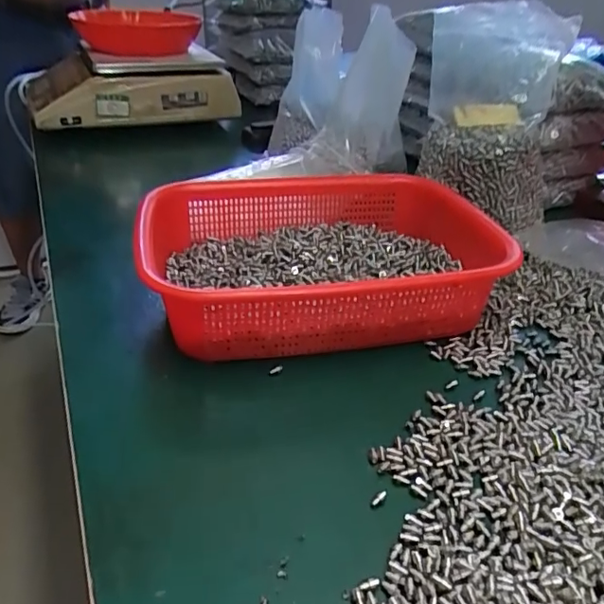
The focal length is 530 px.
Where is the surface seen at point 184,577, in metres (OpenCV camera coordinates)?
(-0.057, 0.133, 0.255)

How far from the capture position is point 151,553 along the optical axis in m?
0.266

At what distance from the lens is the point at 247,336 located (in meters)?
0.373

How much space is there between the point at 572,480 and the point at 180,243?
0.376 meters

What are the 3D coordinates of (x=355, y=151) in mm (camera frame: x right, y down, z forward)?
(61, -172, 607)

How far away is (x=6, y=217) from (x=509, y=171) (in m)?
1.778

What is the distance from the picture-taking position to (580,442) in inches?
12.99

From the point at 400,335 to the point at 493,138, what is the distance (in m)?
0.241

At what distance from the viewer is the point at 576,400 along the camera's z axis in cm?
36.2

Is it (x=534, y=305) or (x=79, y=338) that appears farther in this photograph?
(x=534, y=305)

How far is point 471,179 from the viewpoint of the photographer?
525 millimetres

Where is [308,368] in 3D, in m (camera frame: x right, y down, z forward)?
(0.005, 0.050, 0.393)

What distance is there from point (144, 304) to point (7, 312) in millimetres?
1590

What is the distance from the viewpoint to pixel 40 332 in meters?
1.725

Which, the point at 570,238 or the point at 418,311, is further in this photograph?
the point at 570,238

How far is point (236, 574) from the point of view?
258 mm

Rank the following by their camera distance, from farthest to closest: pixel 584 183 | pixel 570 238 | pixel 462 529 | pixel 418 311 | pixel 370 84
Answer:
pixel 584 183
pixel 370 84
pixel 570 238
pixel 418 311
pixel 462 529

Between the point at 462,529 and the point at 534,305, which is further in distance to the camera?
the point at 534,305

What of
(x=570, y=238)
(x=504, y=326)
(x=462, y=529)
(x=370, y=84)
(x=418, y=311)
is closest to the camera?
(x=462, y=529)

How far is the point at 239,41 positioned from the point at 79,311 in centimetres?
104.4

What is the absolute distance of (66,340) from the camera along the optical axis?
0.412 meters

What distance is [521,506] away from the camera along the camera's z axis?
28.7cm

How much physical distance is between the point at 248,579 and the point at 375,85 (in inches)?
19.38
